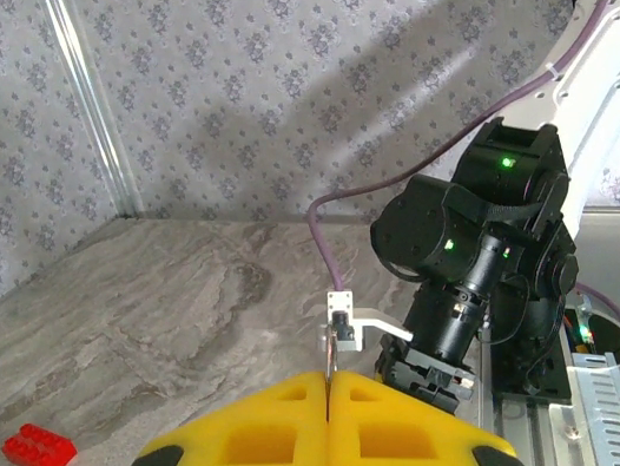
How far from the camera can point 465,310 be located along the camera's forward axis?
34.0cm

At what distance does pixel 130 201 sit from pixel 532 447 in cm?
89.1

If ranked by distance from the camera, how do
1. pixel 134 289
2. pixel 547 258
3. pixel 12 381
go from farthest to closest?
1. pixel 134 289
2. pixel 12 381
3. pixel 547 258

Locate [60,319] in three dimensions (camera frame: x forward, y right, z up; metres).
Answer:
(0.666, -0.357, -0.123)

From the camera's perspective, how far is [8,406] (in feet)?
1.73

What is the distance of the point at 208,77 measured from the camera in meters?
0.83

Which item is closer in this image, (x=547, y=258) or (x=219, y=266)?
(x=547, y=258)

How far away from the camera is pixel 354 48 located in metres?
0.73

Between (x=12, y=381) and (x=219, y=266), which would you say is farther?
(x=219, y=266)

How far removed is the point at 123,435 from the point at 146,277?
30.3 centimetres

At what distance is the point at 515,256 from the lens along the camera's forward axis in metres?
0.40

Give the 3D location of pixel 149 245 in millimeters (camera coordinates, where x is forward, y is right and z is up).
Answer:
(826, -286, -23)

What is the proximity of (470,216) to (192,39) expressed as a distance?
2.186 ft

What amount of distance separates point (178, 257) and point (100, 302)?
0.14 metres

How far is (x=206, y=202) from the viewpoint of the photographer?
0.97 meters

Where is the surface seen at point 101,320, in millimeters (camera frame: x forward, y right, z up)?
(648, -290, -121)

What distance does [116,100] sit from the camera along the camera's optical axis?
0.91m

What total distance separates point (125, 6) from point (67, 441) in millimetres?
707

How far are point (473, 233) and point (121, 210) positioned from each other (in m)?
0.87

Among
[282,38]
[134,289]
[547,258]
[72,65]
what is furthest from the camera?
[72,65]

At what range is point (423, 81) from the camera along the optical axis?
0.72 m

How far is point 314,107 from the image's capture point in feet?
2.62

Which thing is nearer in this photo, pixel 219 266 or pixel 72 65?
pixel 219 266
